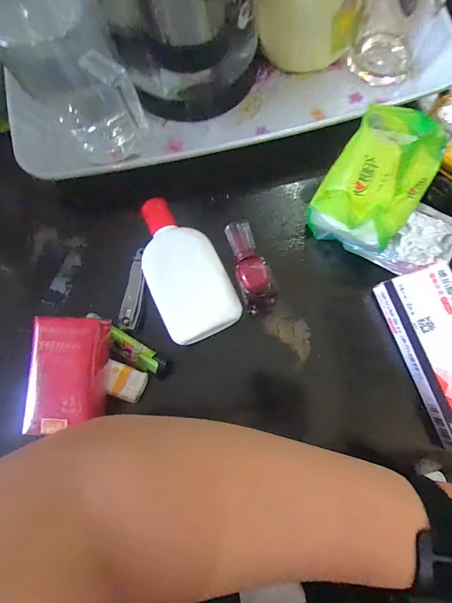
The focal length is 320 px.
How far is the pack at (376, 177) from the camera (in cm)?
26.9
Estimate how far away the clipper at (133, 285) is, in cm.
27.9
